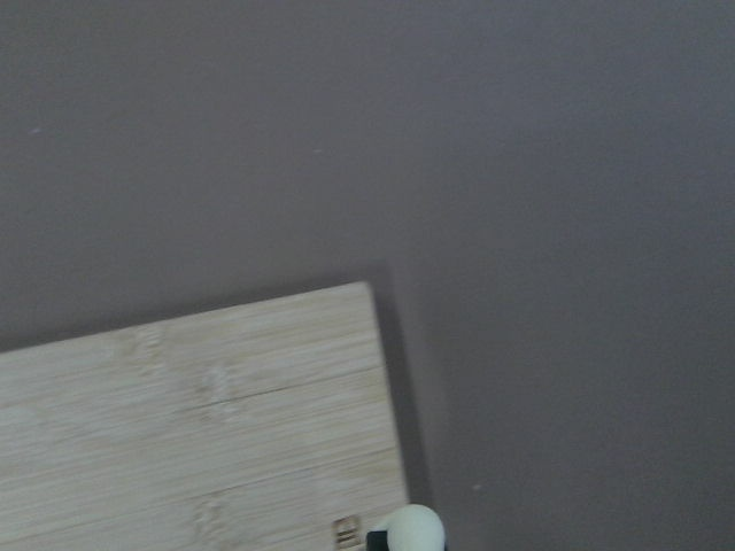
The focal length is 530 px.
pixel (528, 427) vs pixel (86, 451), which is further away
Pixel (528, 427)
Check whether the distance from the camera to pixel (377, 145) exceeds 4 inches. Return a boolean.
True
How much distance lies between pixel (528, 427) and pixel (686, 530), point to point? In inches, please.
3.3 inches
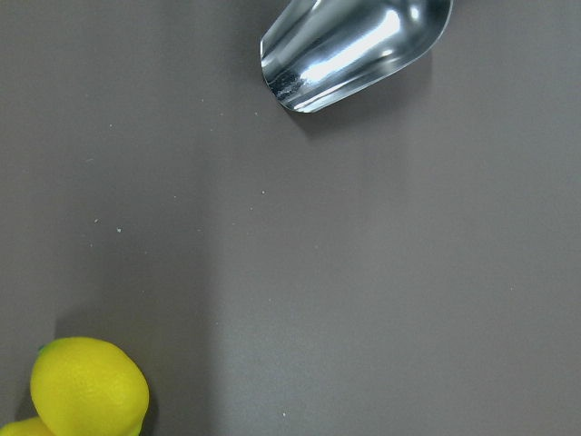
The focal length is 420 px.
Check whether the distance from the camera to pixel (440, 178) exceeds 10 inches. Return a boolean.
True
How much distance lies between pixel (275, 164) and pixel (363, 178), point to point? In inches, please.
2.8 inches
